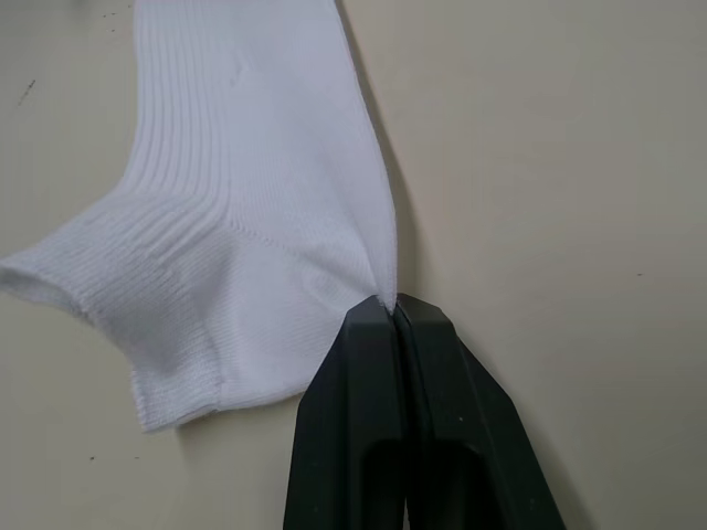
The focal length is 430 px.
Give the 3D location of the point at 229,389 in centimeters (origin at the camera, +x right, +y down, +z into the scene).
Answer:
(-2.8, 2.8, 9.6)

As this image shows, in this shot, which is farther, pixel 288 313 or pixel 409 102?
pixel 409 102

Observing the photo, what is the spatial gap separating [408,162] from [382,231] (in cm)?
3.2

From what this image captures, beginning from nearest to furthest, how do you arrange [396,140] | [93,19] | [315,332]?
[315,332], [396,140], [93,19]

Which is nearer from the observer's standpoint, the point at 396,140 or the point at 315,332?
the point at 315,332

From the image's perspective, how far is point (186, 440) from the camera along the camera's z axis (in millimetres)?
109

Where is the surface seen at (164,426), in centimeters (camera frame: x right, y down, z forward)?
(-4.2, 3.7, 9.6)

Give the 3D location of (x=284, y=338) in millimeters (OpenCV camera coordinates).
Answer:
(-16, 17, 99)

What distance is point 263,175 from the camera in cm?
12.1

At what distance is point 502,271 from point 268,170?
6.8 centimetres

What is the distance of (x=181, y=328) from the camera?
102 millimetres

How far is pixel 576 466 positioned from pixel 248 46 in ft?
0.515

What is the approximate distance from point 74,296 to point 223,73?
9.3 cm

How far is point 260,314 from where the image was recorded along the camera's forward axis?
0.337 feet

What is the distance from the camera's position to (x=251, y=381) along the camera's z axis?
0.096 m

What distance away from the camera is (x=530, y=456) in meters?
0.059

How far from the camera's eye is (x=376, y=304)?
0.291 ft

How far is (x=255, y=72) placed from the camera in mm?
144

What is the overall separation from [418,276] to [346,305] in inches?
0.92

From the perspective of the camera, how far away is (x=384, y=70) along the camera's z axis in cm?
14.0

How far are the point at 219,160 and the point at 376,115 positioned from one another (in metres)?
0.050

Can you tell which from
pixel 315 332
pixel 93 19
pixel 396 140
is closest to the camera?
pixel 315 332

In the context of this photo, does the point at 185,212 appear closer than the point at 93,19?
Yes
